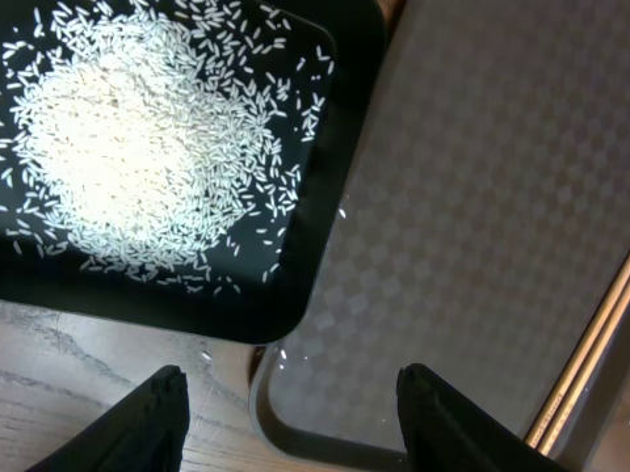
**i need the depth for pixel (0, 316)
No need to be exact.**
8 inches

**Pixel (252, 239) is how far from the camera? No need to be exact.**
10 inches

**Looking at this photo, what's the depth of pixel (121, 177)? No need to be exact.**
9 inches

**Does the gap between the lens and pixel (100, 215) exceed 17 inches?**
no

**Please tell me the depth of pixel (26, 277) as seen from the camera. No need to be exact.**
8 inches

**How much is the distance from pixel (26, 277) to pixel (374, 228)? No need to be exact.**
8 inches

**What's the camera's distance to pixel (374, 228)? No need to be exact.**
11 inches

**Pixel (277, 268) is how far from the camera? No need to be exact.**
10 inches

